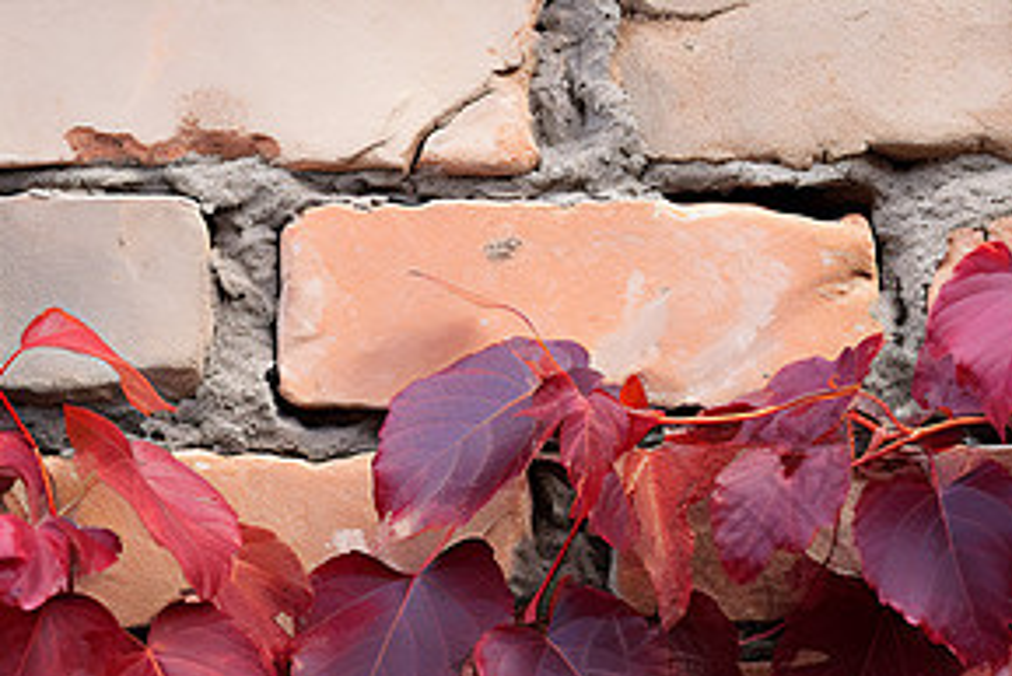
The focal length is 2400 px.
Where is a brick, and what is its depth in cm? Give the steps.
Pixel: (569, 292)
Endpoints: (281, 306), (870, 285)
Size in pixels = sqrt((870 - 281)^2 + (306 - 285)^2) = 589 px
Physical size: about 22.6 cm
Depth = focal length * physical size / size in pixels = 2400 * 22.6 / 589 = 92.1 cm
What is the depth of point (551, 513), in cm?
91.2
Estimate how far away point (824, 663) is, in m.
0.853
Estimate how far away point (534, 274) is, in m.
0.922
